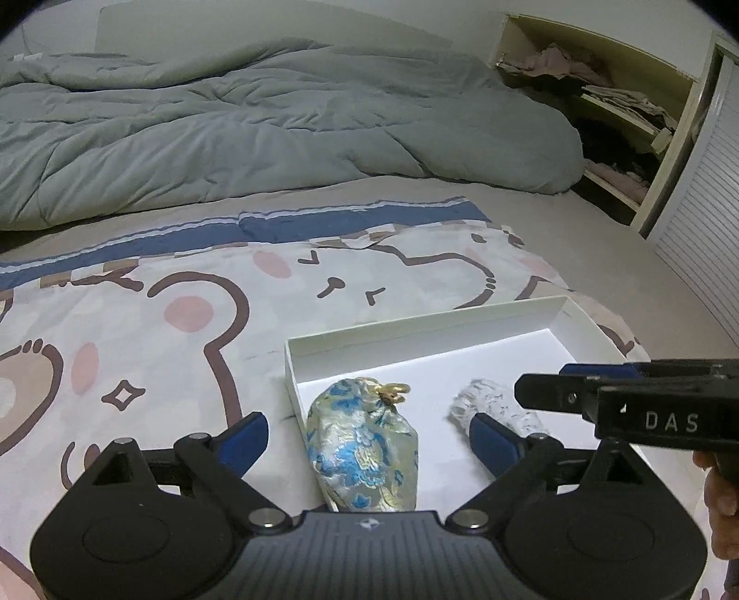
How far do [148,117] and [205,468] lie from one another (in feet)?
1.945

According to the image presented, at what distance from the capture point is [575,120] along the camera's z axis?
39.47 inches

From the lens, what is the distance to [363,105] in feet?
1.800

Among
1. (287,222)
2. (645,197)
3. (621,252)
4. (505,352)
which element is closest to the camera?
(505,352)

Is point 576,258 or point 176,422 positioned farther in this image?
point 576,258

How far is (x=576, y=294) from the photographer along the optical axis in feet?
1.376

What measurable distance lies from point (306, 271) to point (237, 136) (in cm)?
29.7

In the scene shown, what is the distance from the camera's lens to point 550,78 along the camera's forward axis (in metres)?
0.822

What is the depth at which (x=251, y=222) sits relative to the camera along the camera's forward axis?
40.0 centimetres

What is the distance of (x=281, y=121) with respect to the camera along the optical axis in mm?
481

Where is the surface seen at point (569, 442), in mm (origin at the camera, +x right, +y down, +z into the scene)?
(179, 94, 258)

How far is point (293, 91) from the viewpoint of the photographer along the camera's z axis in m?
0.565

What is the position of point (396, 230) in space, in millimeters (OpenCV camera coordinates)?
(37, -138, 431)

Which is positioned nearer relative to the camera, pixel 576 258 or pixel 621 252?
pixel 576 258

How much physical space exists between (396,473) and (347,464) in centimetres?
3.5

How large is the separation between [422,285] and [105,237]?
15.95 inches

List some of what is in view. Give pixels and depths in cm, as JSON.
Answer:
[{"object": "brocade pouch", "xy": [364, 454], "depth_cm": 15.7}, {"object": "grey duvet", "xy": [259, 134], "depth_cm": 46.0}, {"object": "shallow white box", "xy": [425, 330], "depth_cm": 27.7}, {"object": "bear-print sheet", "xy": [153, 323], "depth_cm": 25.1}]

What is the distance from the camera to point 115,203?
364 mm
